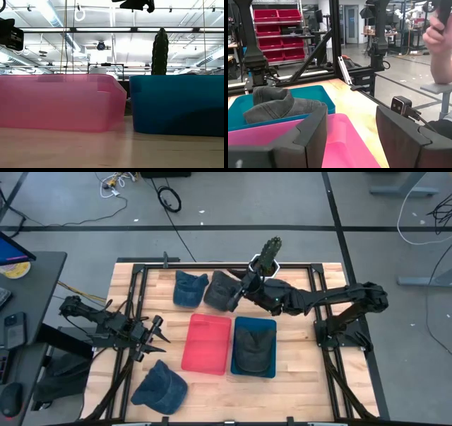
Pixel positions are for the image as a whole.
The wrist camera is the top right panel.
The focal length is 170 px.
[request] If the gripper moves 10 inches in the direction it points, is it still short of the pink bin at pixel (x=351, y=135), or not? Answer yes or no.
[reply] no
